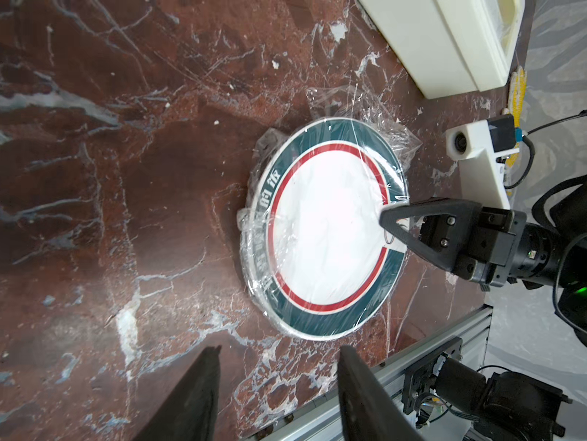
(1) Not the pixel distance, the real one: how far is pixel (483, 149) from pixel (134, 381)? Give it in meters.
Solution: 0.336 meters
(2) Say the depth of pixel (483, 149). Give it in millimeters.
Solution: 245 millimeters
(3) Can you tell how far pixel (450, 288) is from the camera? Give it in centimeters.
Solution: 46.5 centimeters
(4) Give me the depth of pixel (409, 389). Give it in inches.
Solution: 15.3 inches
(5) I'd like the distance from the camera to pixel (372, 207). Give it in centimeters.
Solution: 25.2 centimeters
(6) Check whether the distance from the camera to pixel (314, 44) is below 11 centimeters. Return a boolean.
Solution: false
